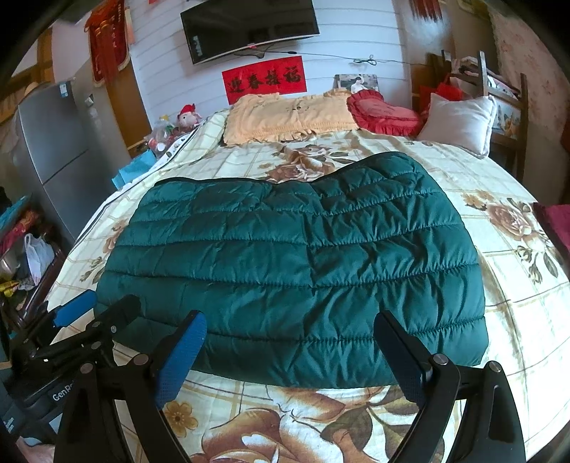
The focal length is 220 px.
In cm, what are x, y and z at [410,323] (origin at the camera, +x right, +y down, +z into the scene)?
(8.7, 4.9, 13.2)

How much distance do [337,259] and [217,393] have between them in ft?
0.58

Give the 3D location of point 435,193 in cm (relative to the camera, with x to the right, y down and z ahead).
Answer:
(16.1, -6.5, 19.2)

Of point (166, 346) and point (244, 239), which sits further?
point (244, 239)

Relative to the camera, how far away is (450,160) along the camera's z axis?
476 mm

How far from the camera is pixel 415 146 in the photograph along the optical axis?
560 millimetres

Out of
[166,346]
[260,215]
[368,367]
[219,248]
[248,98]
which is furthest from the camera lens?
[248,98]

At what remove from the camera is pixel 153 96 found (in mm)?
1029

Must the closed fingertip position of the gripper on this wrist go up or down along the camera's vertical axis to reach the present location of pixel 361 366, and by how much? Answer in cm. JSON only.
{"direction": "down", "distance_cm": 4.3}

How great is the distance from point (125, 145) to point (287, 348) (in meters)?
2.00

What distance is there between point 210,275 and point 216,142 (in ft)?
3.38

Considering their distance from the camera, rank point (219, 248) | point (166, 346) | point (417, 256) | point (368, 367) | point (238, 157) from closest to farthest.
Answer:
point (166, 346), point (368, 367), point (417, 256), point (219, 248), point (238, 157)

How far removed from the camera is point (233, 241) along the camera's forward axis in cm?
19.3

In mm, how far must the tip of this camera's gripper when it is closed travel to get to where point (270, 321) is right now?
30

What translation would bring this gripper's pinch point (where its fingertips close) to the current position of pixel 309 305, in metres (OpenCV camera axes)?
(0.015, 0.002, 0.028)

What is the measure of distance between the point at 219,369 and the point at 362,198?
21.3 cm

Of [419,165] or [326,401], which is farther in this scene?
[419,165]

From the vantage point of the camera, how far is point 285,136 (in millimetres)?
927

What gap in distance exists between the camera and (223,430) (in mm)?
151

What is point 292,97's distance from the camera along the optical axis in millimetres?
1062

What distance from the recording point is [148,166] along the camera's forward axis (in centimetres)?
92.4

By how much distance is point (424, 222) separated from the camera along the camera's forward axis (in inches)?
6.83

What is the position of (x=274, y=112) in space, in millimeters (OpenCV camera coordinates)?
(-60, -697, 928)

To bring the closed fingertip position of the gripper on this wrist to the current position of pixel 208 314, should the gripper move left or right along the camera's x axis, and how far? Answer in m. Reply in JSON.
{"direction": "left", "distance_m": 0.062}

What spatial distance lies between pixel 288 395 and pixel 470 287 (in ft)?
0.60

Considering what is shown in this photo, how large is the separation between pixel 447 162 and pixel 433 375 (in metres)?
0.65

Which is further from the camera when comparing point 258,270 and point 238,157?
point 238,157
